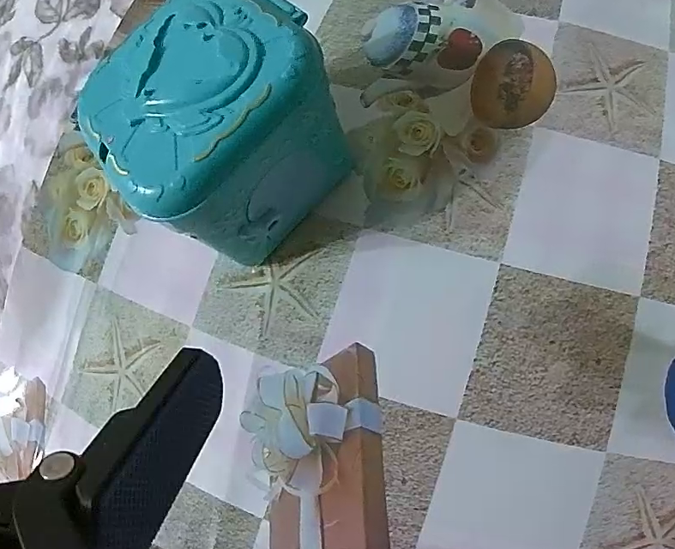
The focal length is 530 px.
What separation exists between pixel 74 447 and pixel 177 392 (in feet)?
0.618

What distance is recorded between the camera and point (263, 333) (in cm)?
22.7

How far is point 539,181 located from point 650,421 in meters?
0.114

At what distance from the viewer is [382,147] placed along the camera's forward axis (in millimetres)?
235

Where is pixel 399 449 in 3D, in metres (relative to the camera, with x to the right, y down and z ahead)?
(0.022, 0.070, 0.201)

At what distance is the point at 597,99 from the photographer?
215 mm

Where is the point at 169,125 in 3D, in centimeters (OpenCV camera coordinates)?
(-5.5, -4.5, 15.8)

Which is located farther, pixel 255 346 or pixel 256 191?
pixel 255 346

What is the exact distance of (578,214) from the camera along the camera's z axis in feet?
0.676

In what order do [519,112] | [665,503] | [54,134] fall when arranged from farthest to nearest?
[54,134]
[519,112]
[665,503]

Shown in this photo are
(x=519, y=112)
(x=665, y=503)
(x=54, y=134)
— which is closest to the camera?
(x=665, y=503)

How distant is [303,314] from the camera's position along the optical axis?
0.738 feet

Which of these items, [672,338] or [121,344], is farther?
[121,344]

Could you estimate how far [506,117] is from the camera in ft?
0.734

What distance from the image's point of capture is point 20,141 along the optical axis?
0.296 metres

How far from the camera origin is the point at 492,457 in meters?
0.191

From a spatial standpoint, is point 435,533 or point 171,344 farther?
point 171,344

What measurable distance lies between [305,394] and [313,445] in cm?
2.2

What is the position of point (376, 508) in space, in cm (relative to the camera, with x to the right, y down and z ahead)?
(1.2, 9.4, 19.6)

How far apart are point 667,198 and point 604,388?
9.0 centimetres

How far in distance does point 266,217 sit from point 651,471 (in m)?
0.183

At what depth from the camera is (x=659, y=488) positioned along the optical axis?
170 millimetres

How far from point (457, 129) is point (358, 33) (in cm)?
7.9
